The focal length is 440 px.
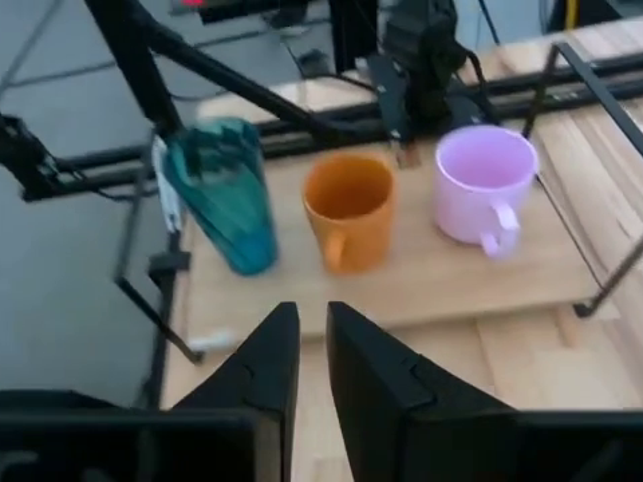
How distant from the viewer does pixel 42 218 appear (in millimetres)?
1758

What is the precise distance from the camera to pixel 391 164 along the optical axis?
0.603 metres

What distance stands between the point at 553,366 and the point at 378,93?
17.05 inches

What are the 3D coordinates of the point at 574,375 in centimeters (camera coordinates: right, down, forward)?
(22.9, 12.3, 41.9)

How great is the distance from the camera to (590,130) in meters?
0.601

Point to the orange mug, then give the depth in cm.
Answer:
(350, 208), 45.3 cm

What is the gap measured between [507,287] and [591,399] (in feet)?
0.384

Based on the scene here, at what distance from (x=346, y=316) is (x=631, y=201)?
1.817 feet

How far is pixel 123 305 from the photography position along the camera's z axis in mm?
1452

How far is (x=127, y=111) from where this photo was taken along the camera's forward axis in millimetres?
2106

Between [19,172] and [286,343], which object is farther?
[19,172]

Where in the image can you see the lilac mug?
[481,181]

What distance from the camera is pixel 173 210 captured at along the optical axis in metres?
0.584

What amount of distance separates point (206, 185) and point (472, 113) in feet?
1.343

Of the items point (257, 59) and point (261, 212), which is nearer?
point (261, 212)

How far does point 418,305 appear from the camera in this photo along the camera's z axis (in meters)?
0.428

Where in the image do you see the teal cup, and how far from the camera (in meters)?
(227,194), 0.379 meters

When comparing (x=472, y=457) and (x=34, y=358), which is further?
(x=34, y=358)

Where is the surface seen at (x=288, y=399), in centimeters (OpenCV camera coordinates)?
(-0.5, 2.4, 6.6)

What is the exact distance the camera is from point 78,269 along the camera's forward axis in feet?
5.153
